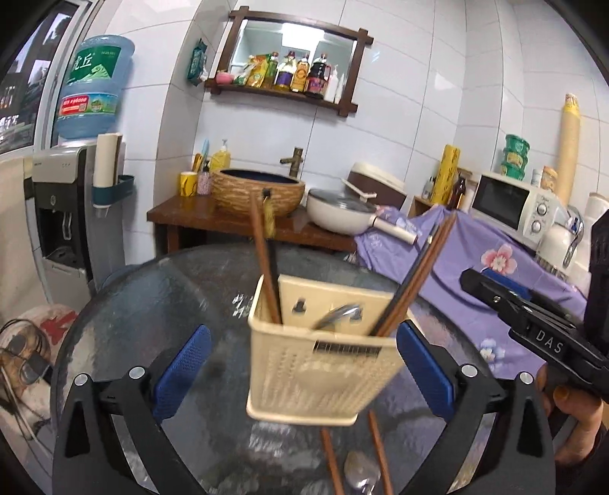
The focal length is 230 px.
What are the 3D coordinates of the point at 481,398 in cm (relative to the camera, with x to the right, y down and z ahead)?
(5.6, 4.5, 4.7)

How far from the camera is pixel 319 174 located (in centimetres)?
118.4

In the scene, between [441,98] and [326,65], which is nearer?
[326,65]

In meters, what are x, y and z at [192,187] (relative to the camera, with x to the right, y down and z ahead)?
(-0.524, -0.319, 0.971)

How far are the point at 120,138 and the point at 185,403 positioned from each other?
730mm

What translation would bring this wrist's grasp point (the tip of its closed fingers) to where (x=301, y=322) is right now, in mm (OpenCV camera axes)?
(-2, 33, 102)

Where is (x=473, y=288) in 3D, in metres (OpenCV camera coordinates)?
(0.127, 0.024, 0.141)

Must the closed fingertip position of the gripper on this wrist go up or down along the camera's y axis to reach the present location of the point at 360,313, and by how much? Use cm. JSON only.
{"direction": "down", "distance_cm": 2.5}

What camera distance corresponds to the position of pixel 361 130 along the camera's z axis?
1.099m

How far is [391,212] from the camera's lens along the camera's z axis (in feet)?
3.061

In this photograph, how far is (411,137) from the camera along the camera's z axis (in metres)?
1.132

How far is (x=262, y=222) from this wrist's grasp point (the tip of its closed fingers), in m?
0.097

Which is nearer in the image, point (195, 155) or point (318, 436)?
point (318, 436)

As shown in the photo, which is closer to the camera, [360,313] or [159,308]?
[360,313]

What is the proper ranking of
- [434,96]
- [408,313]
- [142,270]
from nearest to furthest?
[408,313]
[142,270]
[434,96]

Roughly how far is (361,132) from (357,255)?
2.340ft

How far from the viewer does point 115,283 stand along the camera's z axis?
347mm

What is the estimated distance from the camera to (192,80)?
26.76 inches

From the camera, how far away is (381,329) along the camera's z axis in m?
0.214

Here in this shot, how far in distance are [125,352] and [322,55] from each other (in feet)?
4.258

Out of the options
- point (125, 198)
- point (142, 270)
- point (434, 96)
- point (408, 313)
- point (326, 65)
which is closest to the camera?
point (408, 313)

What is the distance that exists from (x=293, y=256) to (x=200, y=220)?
0.377 m

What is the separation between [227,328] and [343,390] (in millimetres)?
223

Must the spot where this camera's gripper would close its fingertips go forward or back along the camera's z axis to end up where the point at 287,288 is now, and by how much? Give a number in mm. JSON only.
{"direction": "forward", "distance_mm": 88}

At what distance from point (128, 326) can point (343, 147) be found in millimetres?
1199

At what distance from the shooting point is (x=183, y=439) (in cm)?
16.6

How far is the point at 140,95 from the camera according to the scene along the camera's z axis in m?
0.555
